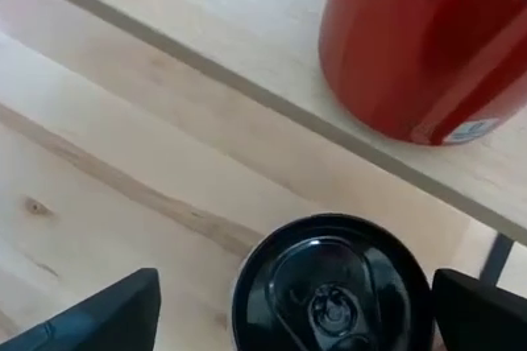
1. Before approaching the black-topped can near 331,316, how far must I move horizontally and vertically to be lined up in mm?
7 right; 8 down
